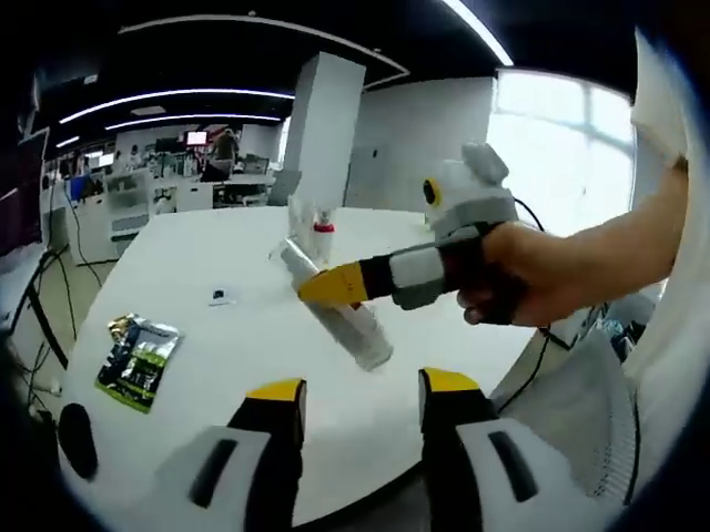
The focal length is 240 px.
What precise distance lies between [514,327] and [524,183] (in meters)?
2.184

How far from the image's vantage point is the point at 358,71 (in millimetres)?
2366

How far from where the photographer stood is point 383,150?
3235mm

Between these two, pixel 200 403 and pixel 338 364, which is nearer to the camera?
pixel 200 403

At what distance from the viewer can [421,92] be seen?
8.364ft

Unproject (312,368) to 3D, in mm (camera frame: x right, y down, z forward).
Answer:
(-62, 135, 285)

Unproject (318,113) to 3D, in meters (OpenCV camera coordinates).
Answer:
(-0.495, -1.889, 2.422)

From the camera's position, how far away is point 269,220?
2.875 ft

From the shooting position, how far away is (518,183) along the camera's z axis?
1902 millimetres

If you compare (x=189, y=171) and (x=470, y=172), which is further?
(x=189, y=171)

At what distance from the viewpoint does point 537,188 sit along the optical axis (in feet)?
5.734

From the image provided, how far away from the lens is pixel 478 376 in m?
0.305

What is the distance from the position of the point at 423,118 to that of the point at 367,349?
332.4cm

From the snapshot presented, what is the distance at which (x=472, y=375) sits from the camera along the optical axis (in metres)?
0.306

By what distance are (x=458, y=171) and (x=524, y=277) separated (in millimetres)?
94

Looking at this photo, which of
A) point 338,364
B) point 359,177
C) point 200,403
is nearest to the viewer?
point 200,403

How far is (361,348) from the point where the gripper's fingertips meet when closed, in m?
0.043

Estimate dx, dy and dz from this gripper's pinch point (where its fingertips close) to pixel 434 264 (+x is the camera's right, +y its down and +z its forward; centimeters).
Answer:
(4.8, -5.2, 1.3)

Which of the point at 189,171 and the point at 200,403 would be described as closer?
the point at 200,403

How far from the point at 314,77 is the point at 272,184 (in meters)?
1.508

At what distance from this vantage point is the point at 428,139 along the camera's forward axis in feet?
8.622

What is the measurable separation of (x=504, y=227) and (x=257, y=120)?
6135mm

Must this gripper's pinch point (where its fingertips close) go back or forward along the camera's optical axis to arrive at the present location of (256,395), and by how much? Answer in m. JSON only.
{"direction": "back", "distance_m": 0.044}

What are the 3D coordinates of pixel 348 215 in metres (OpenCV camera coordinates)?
(-0.051, -0.256, 1.160)

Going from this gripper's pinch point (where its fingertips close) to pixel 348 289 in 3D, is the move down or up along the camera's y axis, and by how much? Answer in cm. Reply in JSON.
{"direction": "up", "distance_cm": 3.6}

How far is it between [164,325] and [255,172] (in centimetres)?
384.1

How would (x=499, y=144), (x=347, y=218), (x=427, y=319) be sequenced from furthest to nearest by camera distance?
(x=499, y=144) > (x=347, y=218) > (x=427, y=319)
